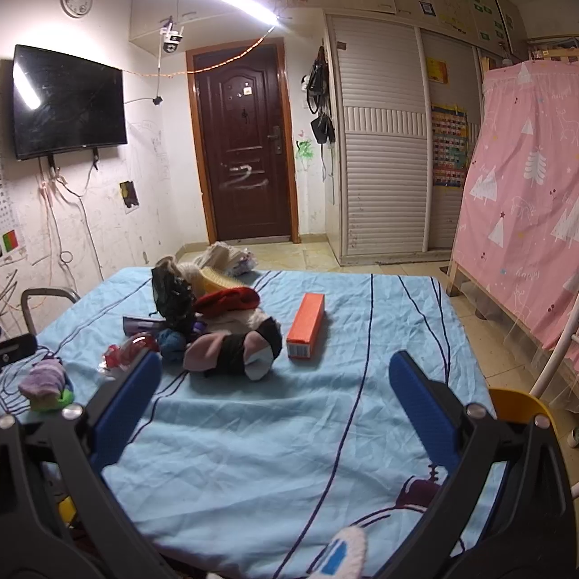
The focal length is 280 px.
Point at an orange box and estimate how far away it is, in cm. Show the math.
Pixel: (306, 330)
Edges: (292, 323), (320, 329)
Size in the image = sqrt((320 - 292)^2 + (329 - 323)^2) = 29 px
Physical size: about 2.9 cm
Depth = focal length * physical size / size in the image = 280 * 2.9 / 29 = 28.0 cm
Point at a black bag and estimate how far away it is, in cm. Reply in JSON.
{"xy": [173, 296], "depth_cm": 27.8}
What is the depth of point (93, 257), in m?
1.301
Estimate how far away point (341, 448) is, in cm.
16.9
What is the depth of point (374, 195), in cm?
190.5
